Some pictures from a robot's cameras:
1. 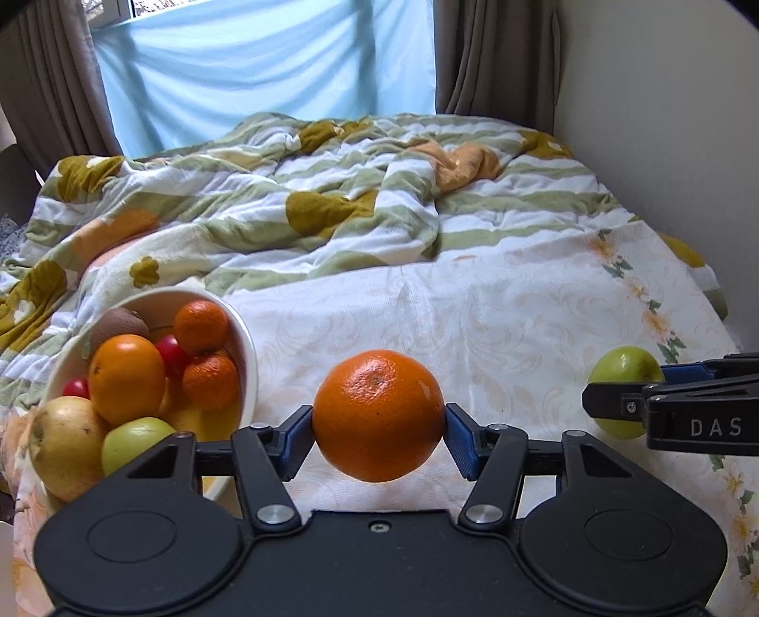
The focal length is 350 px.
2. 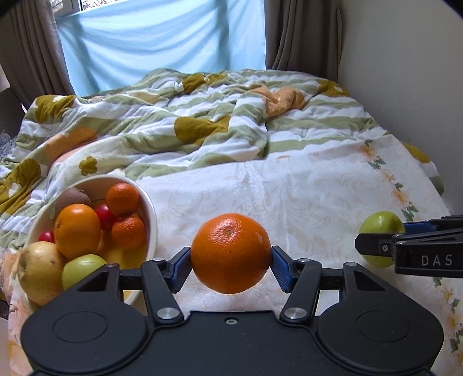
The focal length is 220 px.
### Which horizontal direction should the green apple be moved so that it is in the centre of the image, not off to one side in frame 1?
Right

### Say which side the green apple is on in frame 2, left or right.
Left

